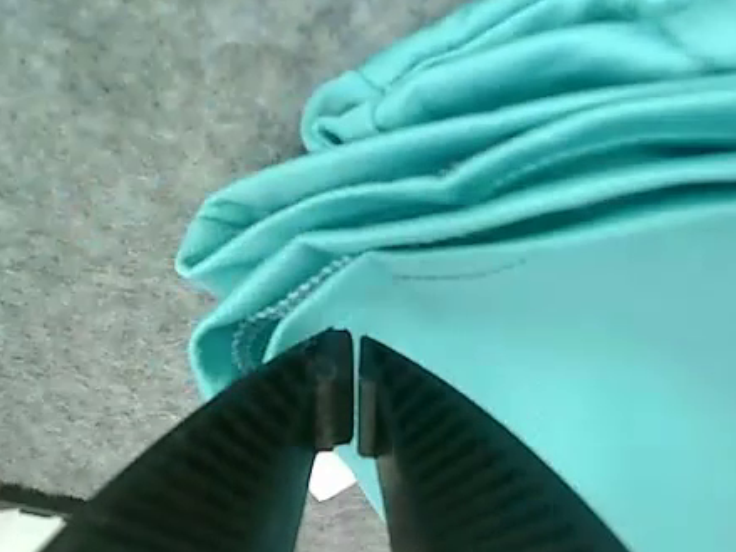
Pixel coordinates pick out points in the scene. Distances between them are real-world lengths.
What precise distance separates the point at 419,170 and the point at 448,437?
0.151 feet

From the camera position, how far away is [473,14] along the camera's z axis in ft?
0.379

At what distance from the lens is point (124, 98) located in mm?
141

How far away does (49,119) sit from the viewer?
0.486ft

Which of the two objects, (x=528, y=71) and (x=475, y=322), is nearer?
(x=528, y=71)

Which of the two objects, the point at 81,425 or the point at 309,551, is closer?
the point at 81,425

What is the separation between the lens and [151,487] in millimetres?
95

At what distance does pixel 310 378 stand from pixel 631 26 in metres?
0.073

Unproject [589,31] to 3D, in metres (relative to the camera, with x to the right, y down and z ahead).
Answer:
(0.033, -0.036, 0.109)

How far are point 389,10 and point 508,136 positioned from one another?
28mm

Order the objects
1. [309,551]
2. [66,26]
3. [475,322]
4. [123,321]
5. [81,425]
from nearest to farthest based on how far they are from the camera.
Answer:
[66,26]
[475,322]
[123,321]
[81,425]
[309,551]

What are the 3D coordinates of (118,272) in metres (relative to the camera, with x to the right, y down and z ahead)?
(-0.056, -0.001, 0.175)

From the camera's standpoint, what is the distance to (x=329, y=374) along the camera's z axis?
0.400 feet

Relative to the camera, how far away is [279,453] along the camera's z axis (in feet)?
0.347

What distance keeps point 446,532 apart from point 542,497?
0.013 m

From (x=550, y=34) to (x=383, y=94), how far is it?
0.030 m

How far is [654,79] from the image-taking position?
110 mm

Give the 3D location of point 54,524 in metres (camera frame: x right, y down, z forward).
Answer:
(-0.101, 0.080, 0.256)

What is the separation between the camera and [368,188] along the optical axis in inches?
5.17

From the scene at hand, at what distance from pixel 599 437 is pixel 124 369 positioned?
119mm

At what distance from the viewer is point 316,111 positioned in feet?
0.436

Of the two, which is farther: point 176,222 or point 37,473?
point 37,473

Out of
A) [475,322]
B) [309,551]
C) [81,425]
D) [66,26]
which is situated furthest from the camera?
[309,551]
